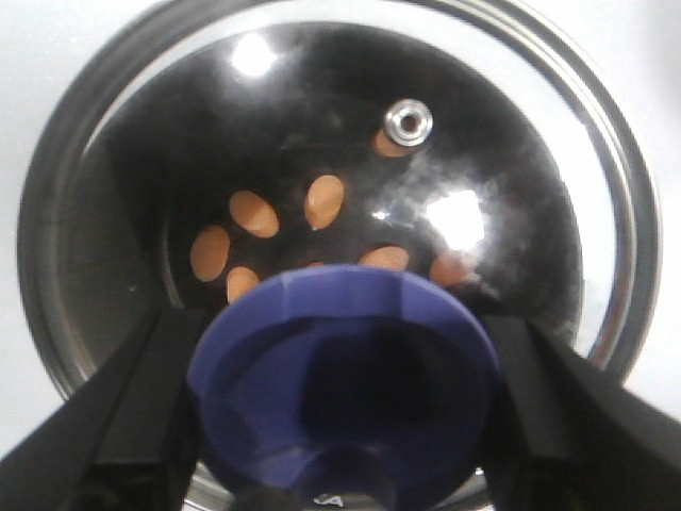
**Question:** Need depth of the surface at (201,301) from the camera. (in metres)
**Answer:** 0.246 metres

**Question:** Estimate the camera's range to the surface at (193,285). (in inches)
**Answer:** 9.7 inches

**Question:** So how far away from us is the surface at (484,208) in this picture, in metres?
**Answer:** 0.242 metres

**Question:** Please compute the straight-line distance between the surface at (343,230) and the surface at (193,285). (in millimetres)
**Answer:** 75 millimetres

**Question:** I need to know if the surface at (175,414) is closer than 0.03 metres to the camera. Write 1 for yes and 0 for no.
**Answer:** 0

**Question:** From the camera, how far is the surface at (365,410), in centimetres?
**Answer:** 9.6 centimetres

